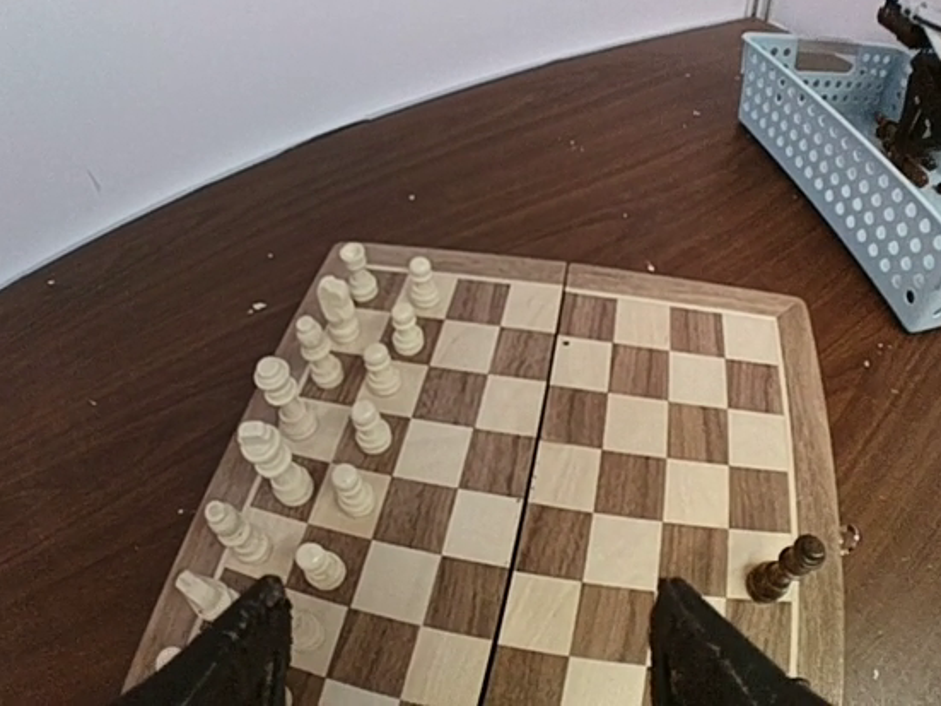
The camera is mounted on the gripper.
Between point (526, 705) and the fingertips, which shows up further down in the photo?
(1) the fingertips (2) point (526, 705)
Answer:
(2)
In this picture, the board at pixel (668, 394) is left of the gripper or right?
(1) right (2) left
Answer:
(1)
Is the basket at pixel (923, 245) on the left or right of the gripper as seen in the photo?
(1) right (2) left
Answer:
(1)
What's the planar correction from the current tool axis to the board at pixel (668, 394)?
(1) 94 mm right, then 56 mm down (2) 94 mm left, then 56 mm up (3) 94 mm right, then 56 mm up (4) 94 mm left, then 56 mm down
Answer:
(1)
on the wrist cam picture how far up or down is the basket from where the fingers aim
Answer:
13 mm up.
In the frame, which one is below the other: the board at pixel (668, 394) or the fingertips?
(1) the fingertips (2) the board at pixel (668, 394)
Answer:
(1)
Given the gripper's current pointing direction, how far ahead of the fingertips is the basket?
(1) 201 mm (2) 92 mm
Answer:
(1)
